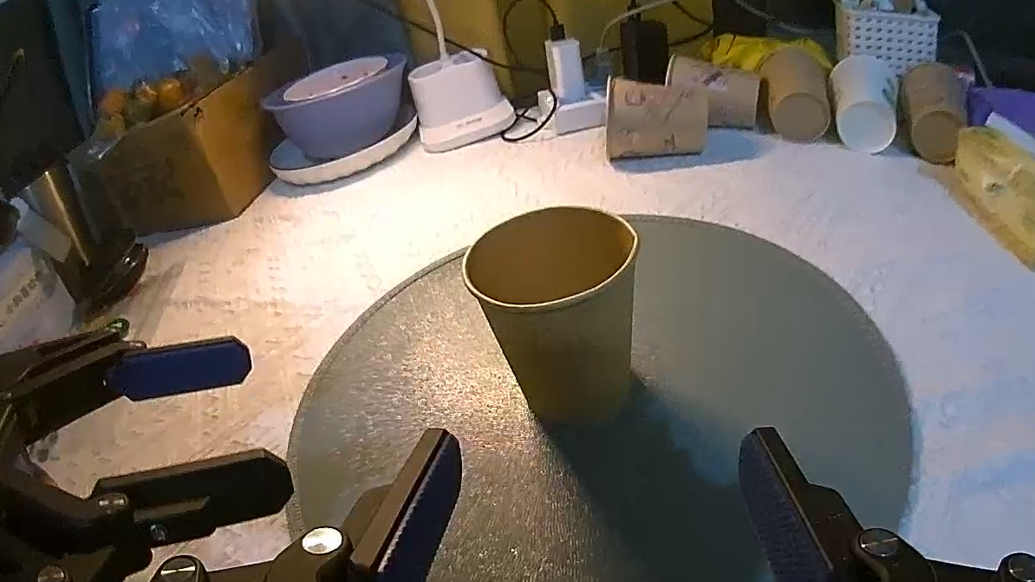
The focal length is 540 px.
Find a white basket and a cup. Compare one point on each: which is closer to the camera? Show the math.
White basket: pixel (902, 38), depth ≈ 40.8 cm
Cup: pixel (551, 277), depth ≈ 24.4 cm
Depths: 24.4 < 40.8
Closer to the camera: cup
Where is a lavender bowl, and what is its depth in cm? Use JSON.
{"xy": [339, 109], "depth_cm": 45.5}
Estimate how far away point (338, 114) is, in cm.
45.8
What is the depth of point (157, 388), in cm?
14.3
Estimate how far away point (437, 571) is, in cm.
18.8
